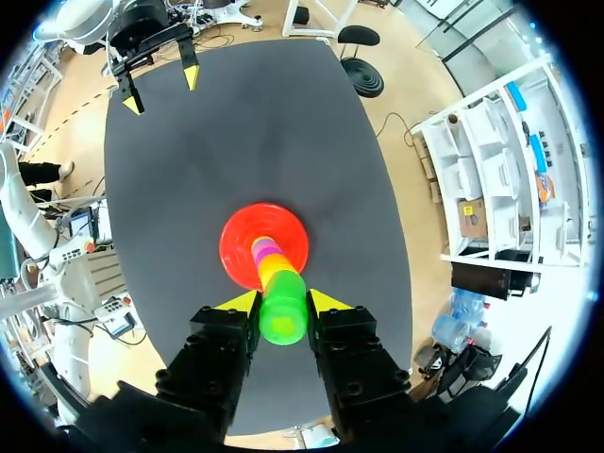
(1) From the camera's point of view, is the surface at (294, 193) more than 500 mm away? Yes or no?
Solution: No.
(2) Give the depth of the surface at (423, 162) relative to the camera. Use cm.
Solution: Looks like 126.8 cm.
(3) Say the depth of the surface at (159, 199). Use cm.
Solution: It's 35.0 cm away.
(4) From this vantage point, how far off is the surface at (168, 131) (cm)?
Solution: Somewhere near 35.4 cm.
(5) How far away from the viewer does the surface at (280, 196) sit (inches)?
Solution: It's 15.4 in away.
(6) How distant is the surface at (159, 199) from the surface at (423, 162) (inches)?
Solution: About 65.0 in, straight-line.
